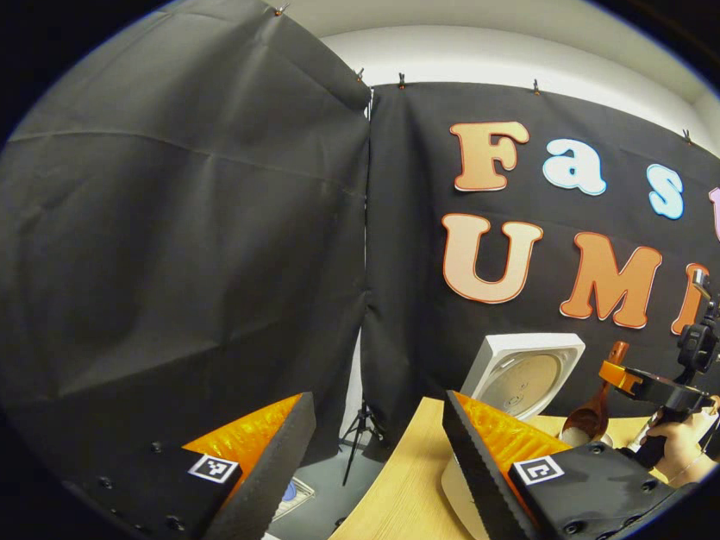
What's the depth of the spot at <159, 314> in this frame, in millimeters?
369 mm.
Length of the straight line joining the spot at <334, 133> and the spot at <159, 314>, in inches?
34.1 in.
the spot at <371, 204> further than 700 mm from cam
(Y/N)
Y.
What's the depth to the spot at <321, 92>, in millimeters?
770 mm.
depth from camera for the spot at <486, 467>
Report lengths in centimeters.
6.6 cm.
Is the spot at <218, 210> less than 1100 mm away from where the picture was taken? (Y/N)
Y.
